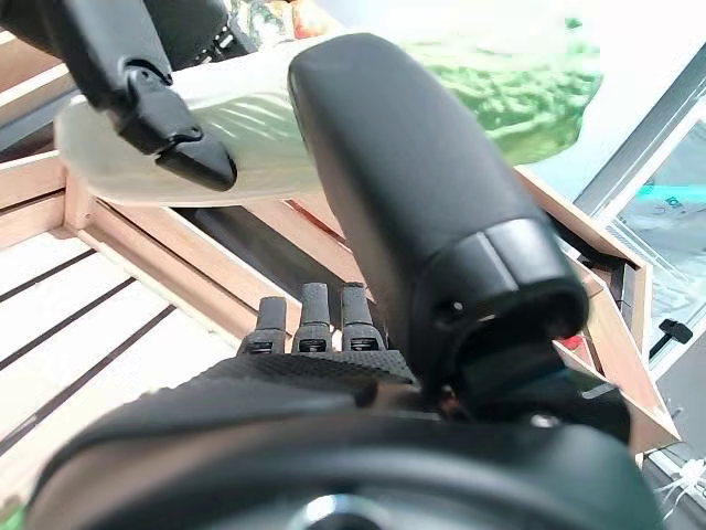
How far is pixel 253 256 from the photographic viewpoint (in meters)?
0.48

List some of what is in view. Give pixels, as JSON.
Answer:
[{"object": "cabbage", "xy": [485, 89]}]

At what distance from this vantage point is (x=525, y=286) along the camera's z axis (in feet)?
0.17
